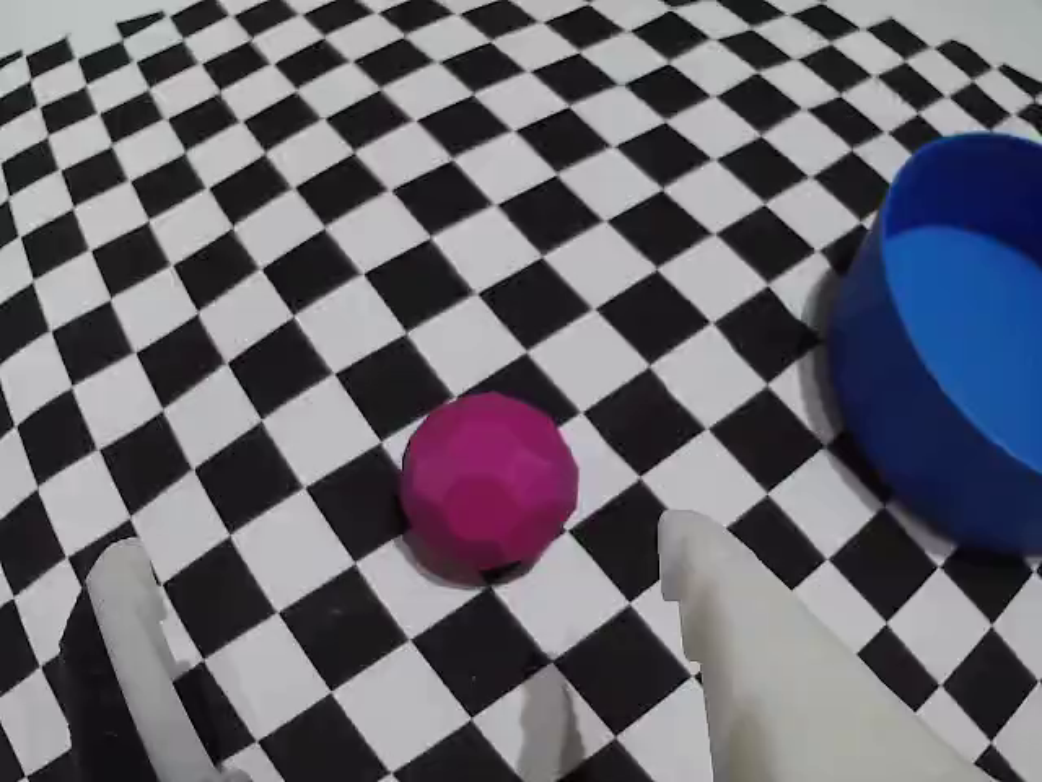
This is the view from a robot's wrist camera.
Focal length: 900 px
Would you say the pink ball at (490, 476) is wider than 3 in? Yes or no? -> No.
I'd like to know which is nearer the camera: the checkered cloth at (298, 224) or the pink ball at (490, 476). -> The pink ball.
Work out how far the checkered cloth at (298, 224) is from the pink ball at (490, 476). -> Roughly 105 mm.
